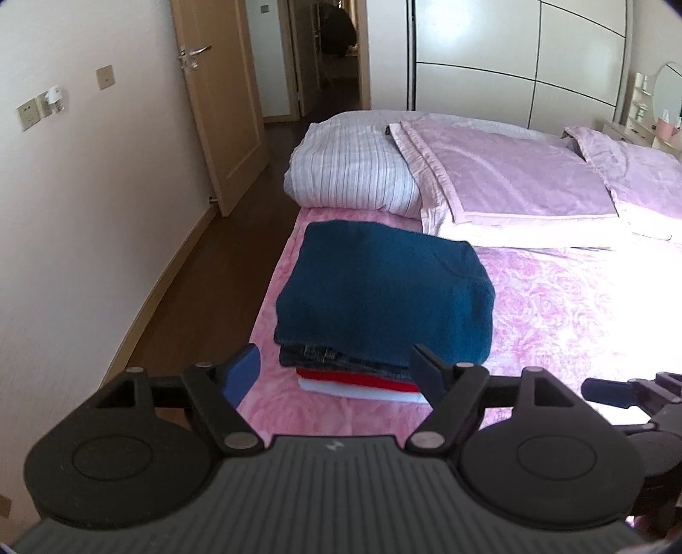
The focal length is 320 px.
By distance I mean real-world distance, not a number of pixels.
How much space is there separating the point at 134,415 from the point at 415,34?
223.1cm

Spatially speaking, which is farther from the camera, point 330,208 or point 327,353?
point 330,208

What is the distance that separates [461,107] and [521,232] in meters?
1.64

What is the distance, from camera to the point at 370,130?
0.94 m

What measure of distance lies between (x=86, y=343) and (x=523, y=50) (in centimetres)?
289.2

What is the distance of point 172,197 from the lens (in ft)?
4.74

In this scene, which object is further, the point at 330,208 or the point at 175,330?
the point at 175,330

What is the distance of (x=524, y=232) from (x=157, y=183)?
1498 mm

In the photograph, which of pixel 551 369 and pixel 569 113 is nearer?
pixel 551 369

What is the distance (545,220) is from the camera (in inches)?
26.52

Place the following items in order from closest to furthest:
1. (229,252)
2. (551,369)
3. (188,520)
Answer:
(188,520) → (551,369) → (229,252)

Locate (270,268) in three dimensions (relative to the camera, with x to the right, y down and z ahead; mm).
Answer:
(-309, -17, 1515)

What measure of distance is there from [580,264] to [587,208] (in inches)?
6.34

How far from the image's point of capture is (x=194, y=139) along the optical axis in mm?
1543

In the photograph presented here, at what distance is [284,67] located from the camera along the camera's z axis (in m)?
2.66

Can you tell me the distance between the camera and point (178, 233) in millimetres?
1534

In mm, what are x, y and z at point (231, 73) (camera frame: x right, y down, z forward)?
(-631, -1221, 1610)

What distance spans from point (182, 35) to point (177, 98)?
34.7cm

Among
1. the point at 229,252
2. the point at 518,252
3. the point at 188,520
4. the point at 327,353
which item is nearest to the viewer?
the point at 188,520

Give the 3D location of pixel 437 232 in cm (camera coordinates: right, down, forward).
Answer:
(23.1, -8.7, 68.5)

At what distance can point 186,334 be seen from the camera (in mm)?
1256

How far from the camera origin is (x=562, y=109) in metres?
1.69

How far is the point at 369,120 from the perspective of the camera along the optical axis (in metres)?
1.03
